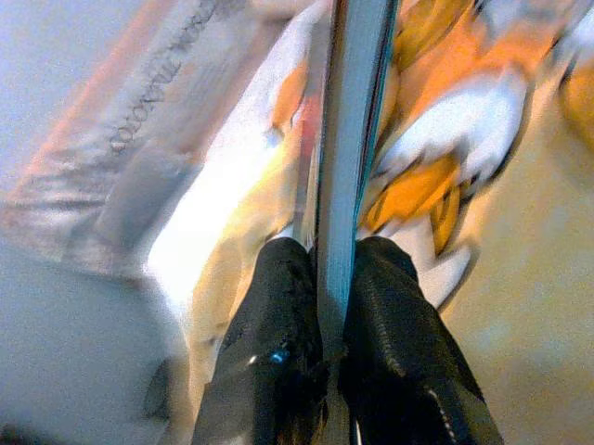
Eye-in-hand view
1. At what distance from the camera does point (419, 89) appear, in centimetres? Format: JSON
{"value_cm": 32.7}
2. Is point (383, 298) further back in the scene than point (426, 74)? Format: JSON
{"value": false}
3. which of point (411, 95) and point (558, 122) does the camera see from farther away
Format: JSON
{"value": "point (411, 95)"}
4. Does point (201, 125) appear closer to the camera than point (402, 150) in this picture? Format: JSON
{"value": false}
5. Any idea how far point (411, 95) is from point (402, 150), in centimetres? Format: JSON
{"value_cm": 7.2}
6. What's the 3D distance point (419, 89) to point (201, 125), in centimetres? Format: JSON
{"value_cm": 66.2}
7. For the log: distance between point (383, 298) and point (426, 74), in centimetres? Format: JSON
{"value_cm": 31.8}
